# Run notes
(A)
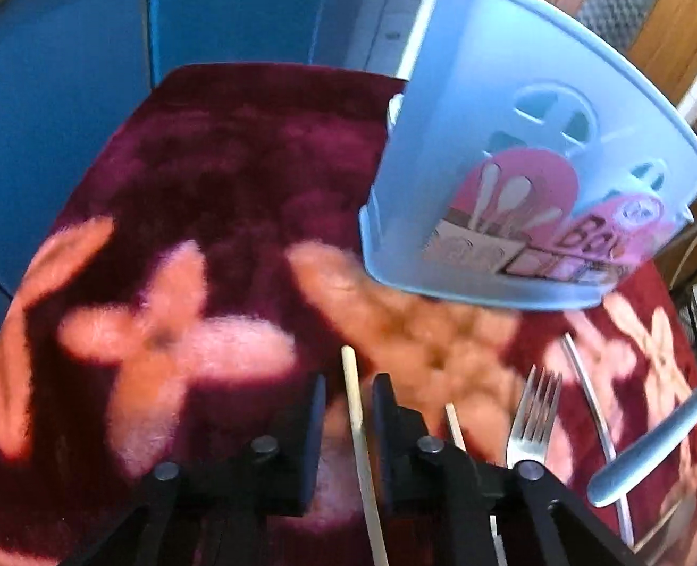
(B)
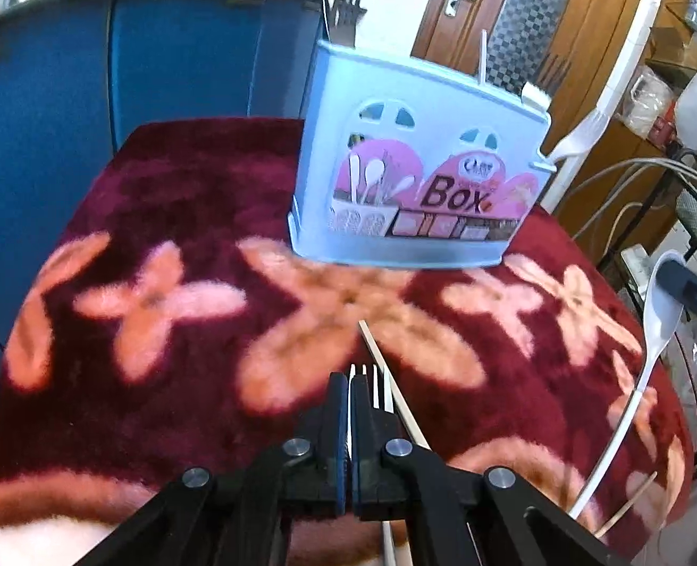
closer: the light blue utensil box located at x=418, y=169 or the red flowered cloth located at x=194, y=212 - the light blue utensil box
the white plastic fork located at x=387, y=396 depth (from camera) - 15.3 cm
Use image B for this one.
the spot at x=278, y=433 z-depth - 13.2 cm
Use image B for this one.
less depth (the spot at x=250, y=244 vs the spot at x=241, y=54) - the spot at x=250, y=244
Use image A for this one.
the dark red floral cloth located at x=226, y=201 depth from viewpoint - 16.9 cm
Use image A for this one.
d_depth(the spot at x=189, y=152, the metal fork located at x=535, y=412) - 5.9 cm
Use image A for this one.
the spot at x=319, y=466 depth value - 10.3 cm
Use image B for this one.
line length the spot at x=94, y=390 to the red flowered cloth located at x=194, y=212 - 15.7 cm
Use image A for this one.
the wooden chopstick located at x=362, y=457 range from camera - 10.8 cm
